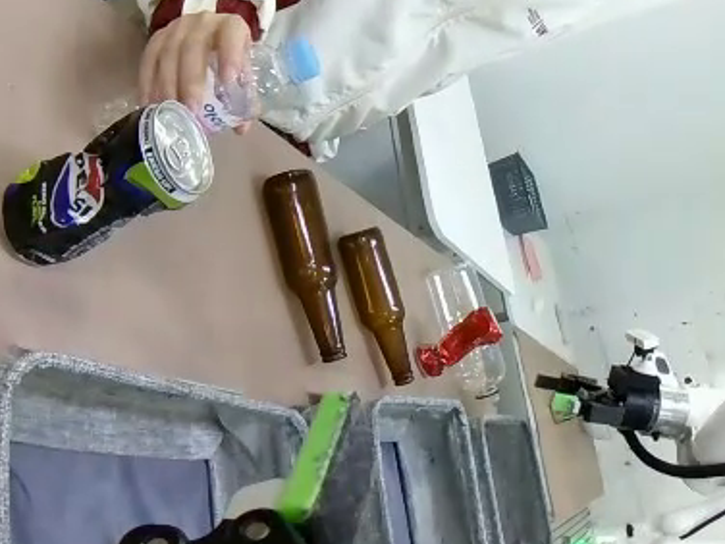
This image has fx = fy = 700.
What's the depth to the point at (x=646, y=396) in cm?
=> 90.0
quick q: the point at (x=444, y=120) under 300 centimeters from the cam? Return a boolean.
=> True
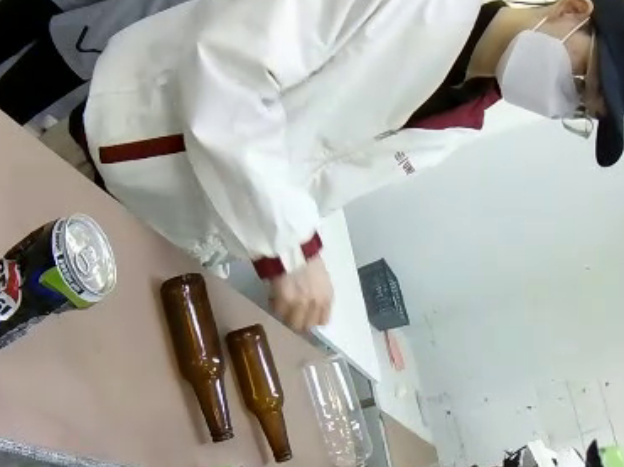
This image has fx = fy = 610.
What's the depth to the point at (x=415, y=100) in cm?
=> 80.4
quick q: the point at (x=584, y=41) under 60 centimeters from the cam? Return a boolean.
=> False
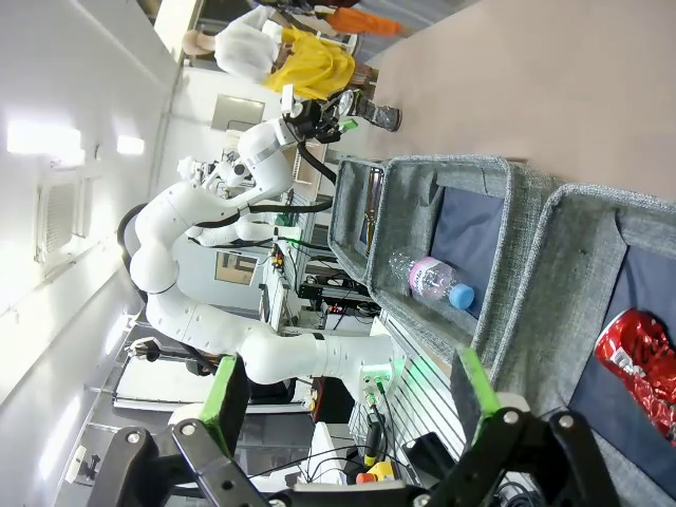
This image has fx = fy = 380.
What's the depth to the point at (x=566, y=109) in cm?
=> 35.2
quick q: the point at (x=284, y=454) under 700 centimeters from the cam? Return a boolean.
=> True
